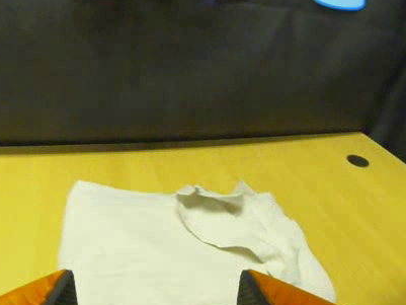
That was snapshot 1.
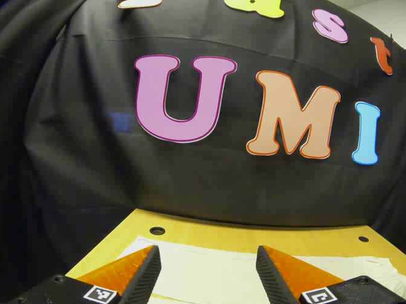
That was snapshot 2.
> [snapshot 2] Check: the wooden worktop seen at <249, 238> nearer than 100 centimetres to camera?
Yes.
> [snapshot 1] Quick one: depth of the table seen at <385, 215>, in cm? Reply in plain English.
The camera depth at the table seen at <385, 215> is 46.5 centimetres.
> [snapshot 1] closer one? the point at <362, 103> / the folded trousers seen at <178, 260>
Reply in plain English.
Looking at the point at <362, 103> and the folded trousers seen at <178, 260>, what sits nearer the lens is the folded trousers seen at <178, 260>.
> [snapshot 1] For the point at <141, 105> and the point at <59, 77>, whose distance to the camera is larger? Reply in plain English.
Of the point at <141, 105> and the point at <59, 77>, the one with the larger depth is the point at <141, 105>.
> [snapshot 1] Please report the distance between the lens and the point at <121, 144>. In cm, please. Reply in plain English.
The camera sees the point at <121, 144> at a depth of 60.9 centimetres.
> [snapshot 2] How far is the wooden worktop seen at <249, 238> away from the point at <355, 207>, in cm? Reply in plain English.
The straight-line distance between the wooden worktop seen at <249, 238> and the point at <355, 207> is 51.9 centimetres.
